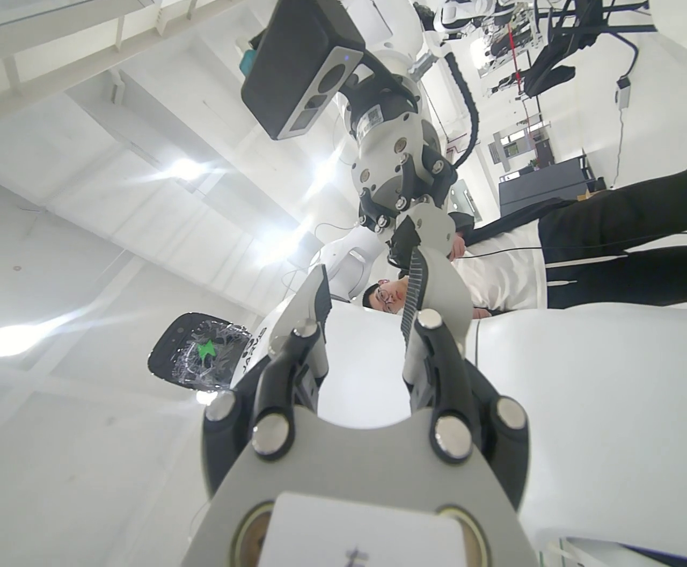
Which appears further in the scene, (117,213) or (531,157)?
(531,157)

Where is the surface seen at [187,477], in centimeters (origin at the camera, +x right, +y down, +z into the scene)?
(-294.1, 352.4, 396.6)

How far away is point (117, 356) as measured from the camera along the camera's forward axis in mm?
3839

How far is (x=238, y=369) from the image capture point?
382 millimetres

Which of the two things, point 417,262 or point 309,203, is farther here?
point 309,203

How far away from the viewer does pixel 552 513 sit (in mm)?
180

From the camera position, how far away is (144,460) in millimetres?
3707

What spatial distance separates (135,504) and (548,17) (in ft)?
23.762

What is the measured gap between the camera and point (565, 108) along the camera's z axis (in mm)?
3954

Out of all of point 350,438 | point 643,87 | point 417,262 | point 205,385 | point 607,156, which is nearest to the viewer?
point 350,438

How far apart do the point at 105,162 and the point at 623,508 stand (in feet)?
20.448

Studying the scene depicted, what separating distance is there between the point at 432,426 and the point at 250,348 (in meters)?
0.397

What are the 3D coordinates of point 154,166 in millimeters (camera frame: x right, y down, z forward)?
(-3825, -1803, 4359)

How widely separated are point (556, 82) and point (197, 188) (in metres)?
5.675

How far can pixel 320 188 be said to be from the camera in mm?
6183

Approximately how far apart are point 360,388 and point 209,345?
407 mm

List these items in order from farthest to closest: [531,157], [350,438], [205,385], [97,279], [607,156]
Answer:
[531,157], [97,279], [607,156], [205,385], [350,438]

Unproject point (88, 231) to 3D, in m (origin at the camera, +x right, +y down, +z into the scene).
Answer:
(-4.720, -0.573, 4.088)

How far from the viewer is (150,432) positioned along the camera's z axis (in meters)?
3.822

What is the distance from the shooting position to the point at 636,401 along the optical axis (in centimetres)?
18.3

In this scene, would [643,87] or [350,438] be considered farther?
[643,87]

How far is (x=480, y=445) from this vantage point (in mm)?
64

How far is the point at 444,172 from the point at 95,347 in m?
5.618
